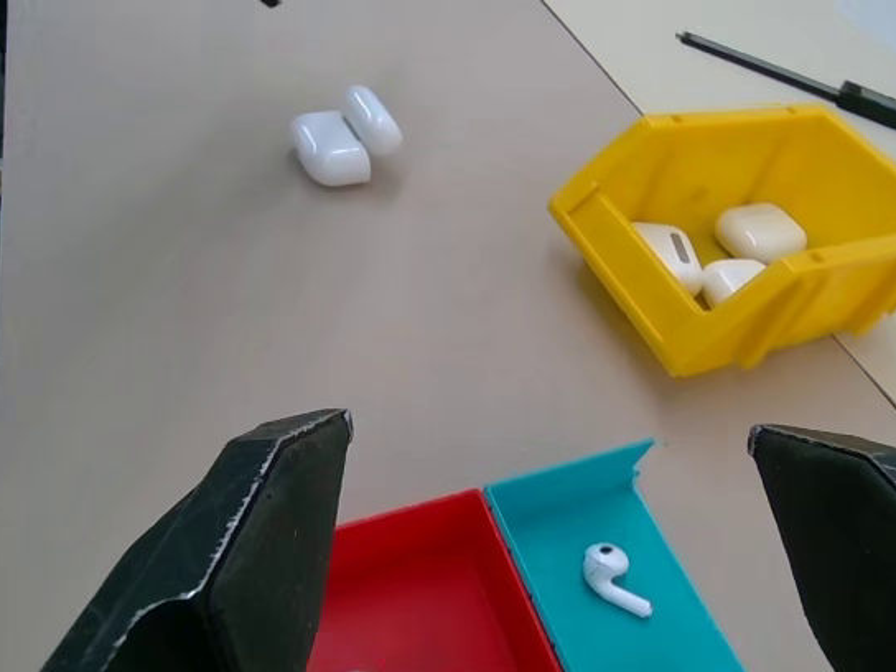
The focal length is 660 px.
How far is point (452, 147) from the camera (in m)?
0.406
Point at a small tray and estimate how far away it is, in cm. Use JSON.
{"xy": [427, 605], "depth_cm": 22.0}
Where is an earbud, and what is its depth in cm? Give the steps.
Position in the image: (606, 560)
Endpoints: (594, 544), (627, 610)
Size in pixels = sqrt((627 - 594)^2 + (610 - 544)^2) = 74 px
Physical size ≈ 2.6 cm
Depth = focal length * physical size / size in pixels = 660 * 2.6 / 74 = 23.2 cm
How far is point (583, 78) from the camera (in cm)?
51.8
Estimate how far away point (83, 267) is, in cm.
28.0
